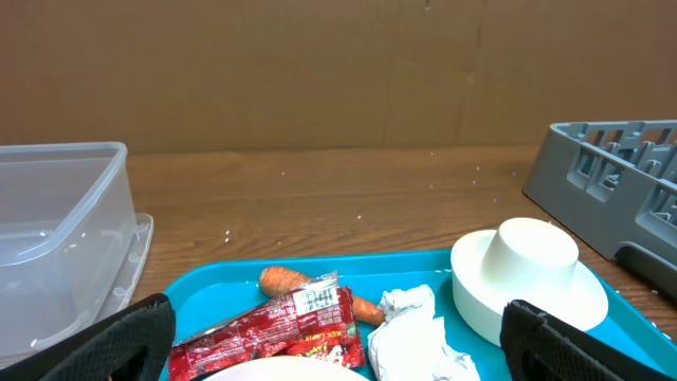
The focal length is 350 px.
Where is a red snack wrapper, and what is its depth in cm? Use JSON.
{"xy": [299, 326], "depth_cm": 26.4}
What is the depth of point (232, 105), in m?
0.57
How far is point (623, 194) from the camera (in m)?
0.37
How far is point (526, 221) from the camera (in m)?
0.29
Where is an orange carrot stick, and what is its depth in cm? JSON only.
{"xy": [280, 279], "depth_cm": 30.3}
